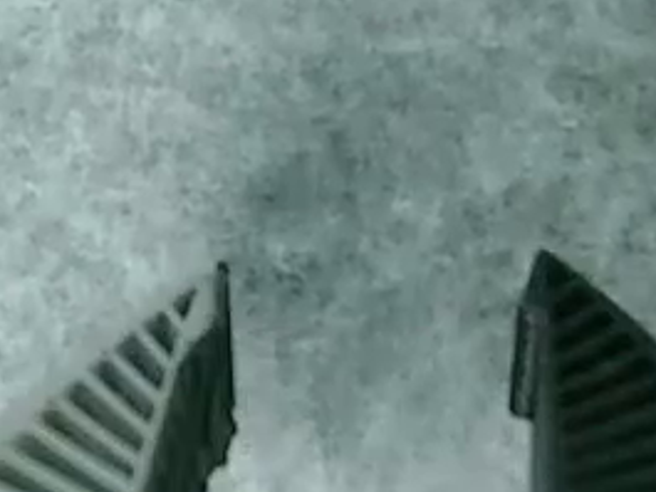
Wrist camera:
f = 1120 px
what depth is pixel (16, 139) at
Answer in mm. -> 130 millimeters
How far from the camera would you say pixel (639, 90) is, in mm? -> 134 millimeters
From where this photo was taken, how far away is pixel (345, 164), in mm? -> 133 millimeters
